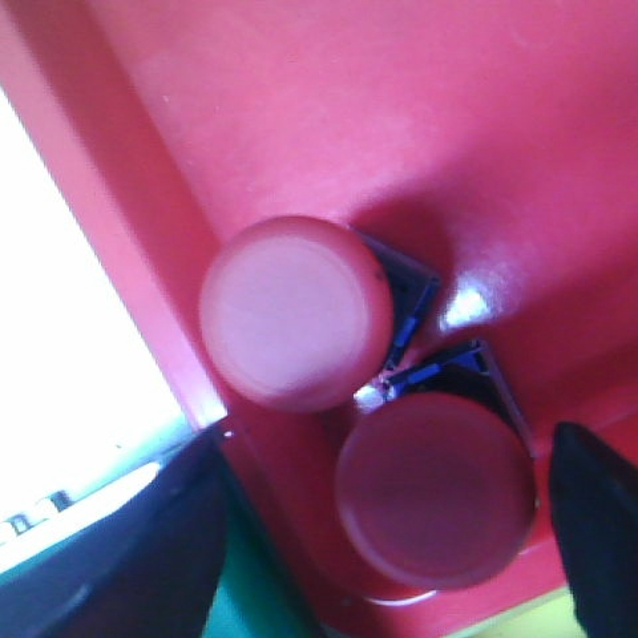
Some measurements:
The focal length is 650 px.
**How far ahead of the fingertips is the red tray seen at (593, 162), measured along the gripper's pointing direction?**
8.8 centimetres more.

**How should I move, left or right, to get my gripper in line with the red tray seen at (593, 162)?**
I'd say right.

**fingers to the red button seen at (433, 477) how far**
Estimated at 0.9 centimetres.

